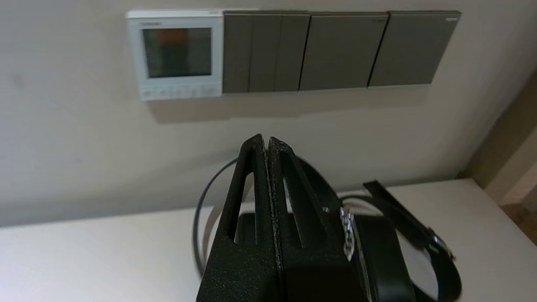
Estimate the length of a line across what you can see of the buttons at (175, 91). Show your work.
Physical size ≈ 8.4 cm
Endpoints: (139, 94), (220, 89)
Size in the image = √((220 − 139)² + (94 − 89)²) = 81 px
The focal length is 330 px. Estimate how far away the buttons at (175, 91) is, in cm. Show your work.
Depth = focal length × physical size ÷ size in the image = 330 × 8.4 ÷ 81 = 34.2 cm
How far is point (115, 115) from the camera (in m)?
0.370
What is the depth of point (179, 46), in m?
0.313
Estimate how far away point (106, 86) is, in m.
0.344
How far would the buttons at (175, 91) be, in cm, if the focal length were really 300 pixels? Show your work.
Depth = focal length × physical size ÷ size in the image = 300 × 8.4 ÷ 81 = 31.1 cm
